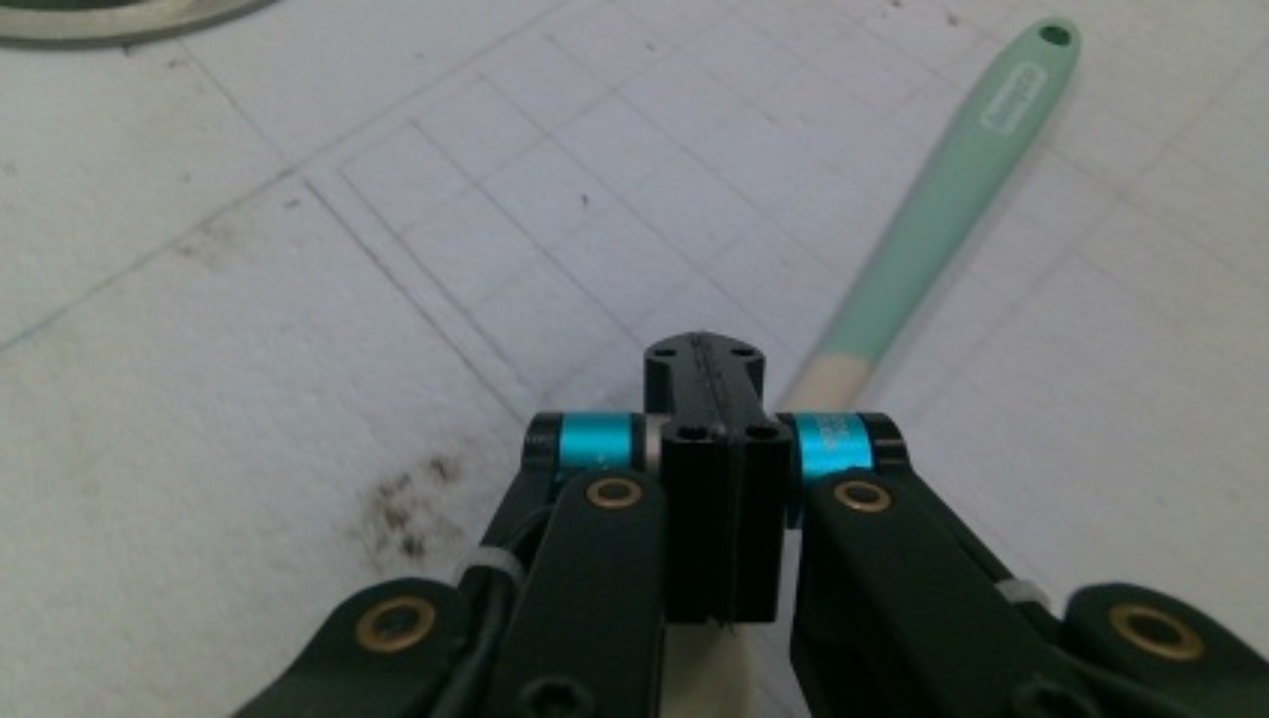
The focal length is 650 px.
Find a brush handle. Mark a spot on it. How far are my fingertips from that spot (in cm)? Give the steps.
Where the fingertips would meet: at (690, 401), depth: about 11.4 cm
Brush handle: at (944, 192), depth: about 13.9 cm
Ahead = object depth - fingertip depth = 13.9 - 11.4 = 2.5 cm
Right of the fingertips: about 5.7 cm
Down from the fingertips: about -4.3 cm
Distance = sqrt(ahead^2 + right^2 + down^2) = sqrt(2.5^2 + 5.7^2 + (-4.3)^2) = 7.6 cm
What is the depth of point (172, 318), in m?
0.13
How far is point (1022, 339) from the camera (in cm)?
12.5
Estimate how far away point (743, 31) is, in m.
0.16
